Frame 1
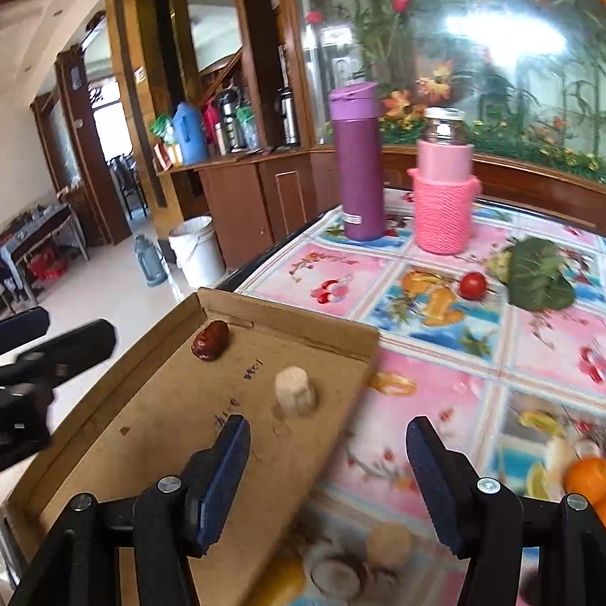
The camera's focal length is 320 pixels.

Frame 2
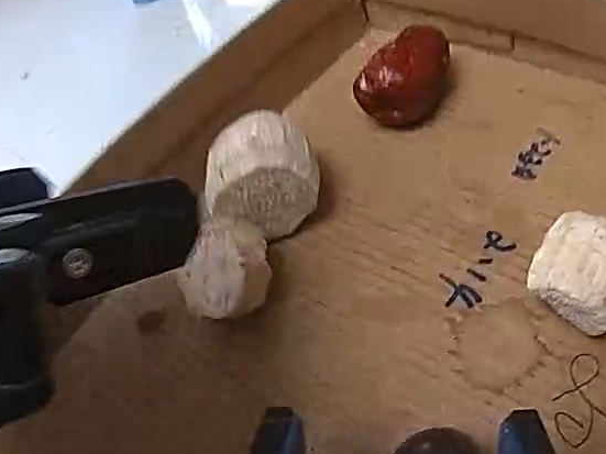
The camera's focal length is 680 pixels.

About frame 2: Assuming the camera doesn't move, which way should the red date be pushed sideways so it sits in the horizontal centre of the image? left
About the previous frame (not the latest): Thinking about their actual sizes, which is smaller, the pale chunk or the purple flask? pale chunk
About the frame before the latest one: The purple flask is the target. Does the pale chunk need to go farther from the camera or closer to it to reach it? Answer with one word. farther
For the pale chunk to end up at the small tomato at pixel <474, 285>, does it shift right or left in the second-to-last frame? right
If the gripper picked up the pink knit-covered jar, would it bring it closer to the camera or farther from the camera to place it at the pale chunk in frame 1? closer
